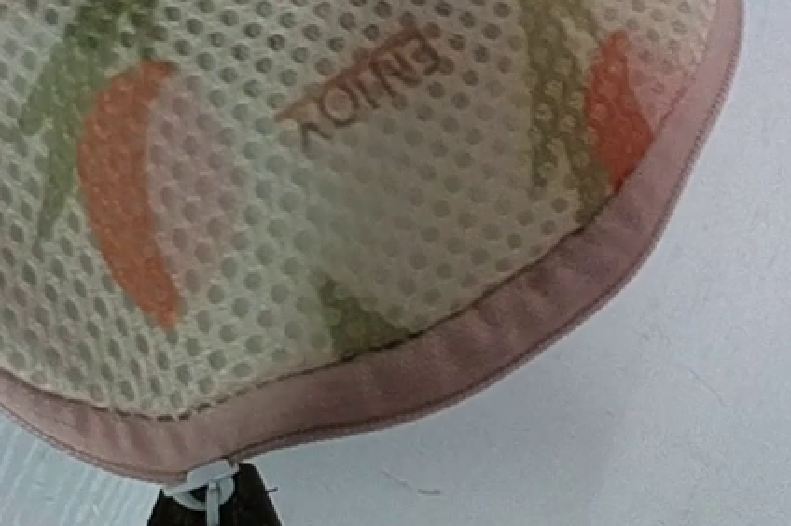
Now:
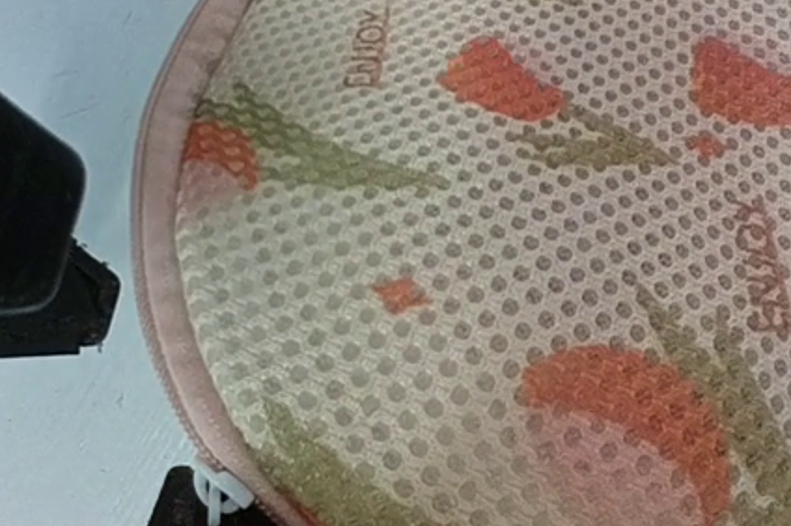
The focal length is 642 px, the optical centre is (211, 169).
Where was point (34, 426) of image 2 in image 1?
out of view
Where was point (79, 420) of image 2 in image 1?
out of view
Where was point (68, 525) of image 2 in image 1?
out of view
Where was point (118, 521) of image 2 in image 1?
out of view
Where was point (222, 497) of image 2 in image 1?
on the gripper
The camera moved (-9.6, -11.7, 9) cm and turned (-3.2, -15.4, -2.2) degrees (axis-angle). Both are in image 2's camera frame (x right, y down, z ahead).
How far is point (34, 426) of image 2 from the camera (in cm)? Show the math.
Match in image 1: out of view, so can't triangulate
Estimated depth: about 20.1 cm
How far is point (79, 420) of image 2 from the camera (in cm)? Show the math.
Match in image 1: out of view, so can't triangulate
Estimated depth: about 19.2 cm
